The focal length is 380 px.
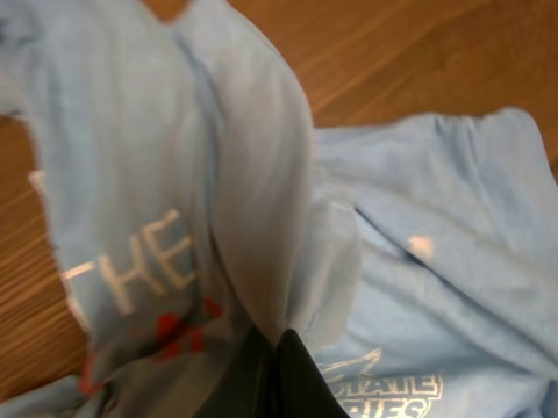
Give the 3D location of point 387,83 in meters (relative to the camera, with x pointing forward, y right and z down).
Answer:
(0.216, 0.062, -0.072)

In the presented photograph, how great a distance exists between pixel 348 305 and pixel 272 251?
0.153 ft

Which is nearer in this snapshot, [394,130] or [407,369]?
[407,369]

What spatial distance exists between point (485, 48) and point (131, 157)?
0.212m

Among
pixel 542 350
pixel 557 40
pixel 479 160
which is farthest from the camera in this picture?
pixel 557 40

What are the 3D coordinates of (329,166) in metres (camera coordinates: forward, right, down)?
(0.203, 0.027, -0.023)

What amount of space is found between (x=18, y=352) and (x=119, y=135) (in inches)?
4.66

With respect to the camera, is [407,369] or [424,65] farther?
[424,65]

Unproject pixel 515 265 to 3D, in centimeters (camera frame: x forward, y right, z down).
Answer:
(18.1, 11.4, 2.7)

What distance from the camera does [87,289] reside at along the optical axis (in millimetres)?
180

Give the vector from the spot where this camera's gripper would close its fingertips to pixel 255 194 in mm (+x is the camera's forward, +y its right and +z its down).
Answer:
(88, -10, -41)

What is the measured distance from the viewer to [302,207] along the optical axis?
0.182m

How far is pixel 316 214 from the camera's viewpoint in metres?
0.186

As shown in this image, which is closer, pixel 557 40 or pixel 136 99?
pixel 136 99

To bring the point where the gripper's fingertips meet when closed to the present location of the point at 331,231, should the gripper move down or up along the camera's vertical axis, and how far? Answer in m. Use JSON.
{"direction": "up", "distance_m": 0.023}

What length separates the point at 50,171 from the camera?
18.2cm

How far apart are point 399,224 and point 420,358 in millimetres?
70

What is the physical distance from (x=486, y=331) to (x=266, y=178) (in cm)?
13.1

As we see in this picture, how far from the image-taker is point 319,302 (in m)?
0.177

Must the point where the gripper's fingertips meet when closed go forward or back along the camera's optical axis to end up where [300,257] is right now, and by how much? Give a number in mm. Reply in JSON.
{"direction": "forward", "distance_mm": 82}

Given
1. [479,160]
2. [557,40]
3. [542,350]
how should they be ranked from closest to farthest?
[542,350]
[479,160]
[557,40]

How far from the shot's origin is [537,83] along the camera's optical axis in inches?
8.93

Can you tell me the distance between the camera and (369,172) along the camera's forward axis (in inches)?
8.06

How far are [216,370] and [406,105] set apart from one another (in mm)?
174

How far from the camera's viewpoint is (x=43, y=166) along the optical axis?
0.597ft

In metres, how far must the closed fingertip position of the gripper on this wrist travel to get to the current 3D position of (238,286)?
0.087

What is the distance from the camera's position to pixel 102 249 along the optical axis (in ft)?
0.598
